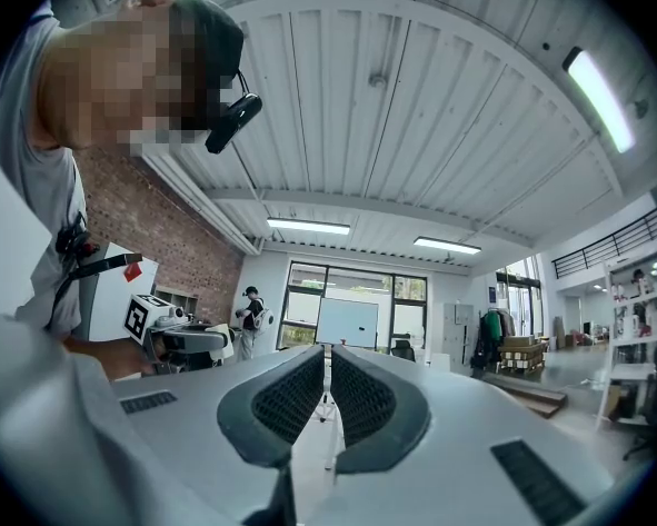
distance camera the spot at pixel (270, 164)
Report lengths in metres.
The depth is 1.75 metres.
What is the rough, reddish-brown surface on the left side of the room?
A brick wall
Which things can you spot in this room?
Two people, gripper jaws, windows, ceiling lights, a whiteboard, shelves, hanging clothes, cardboard boxes
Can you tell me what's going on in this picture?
A wide-angle view past a pair of dark gripper jaws shows a bright workshop-like room, with a person in a cap leaning in close on the left and another person standing in the background.
